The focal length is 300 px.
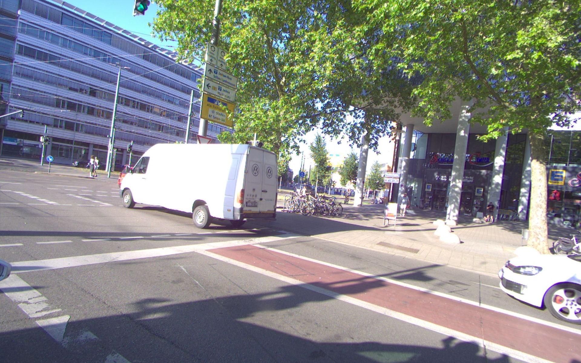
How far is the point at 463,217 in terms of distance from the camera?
94.4 ft

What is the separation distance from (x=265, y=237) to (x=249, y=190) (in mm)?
1547

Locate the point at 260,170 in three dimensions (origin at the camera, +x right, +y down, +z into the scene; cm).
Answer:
(-93, -54, 885)

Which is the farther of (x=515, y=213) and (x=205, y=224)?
(x=515, y=213)

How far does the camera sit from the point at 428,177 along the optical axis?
1380 inches

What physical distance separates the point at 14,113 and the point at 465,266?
6236 cm

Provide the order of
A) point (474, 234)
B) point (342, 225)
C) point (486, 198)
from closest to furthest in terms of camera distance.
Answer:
1. point (342, 225)
2. point (474, 234)
3. point (486, 198)

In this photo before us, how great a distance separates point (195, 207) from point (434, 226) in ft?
53.9

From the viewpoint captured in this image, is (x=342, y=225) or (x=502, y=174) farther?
(x=502, y=174)

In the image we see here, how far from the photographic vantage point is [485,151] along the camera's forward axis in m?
43.1

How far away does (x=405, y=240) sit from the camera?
10.7 meters

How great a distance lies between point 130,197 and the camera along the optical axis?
36.7ft

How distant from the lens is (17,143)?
4825cm

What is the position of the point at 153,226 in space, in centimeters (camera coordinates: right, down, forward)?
(-393, 102, 847)

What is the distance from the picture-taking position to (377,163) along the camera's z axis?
177ft

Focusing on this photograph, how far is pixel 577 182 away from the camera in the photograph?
30.2 m

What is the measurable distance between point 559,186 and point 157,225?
127 ft

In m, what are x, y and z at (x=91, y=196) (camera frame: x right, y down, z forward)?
(-9.24, 0.29, 13.76)

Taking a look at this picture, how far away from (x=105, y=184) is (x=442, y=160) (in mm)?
33849

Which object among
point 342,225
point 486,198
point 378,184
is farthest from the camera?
point 378,184

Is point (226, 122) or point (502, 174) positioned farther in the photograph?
point (502, 174)

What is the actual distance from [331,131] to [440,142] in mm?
24339

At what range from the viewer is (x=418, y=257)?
8.67 m
